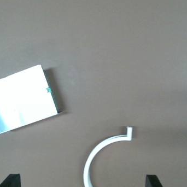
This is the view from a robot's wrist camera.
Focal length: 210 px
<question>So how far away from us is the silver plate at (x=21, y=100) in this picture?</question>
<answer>I'd say 40.6 cm.</answer>
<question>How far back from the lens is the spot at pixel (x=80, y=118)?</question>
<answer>43.2 cm from the camera.</answer>
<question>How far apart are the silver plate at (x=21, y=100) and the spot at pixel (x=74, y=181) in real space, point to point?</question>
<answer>Straight line: 20.1 cm.</answer>
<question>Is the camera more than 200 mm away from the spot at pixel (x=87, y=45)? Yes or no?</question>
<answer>Yes</answer>
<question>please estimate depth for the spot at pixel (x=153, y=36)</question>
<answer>41.2 cm or so.</answer>
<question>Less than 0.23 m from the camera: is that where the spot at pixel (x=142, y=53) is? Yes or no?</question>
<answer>No</answer>
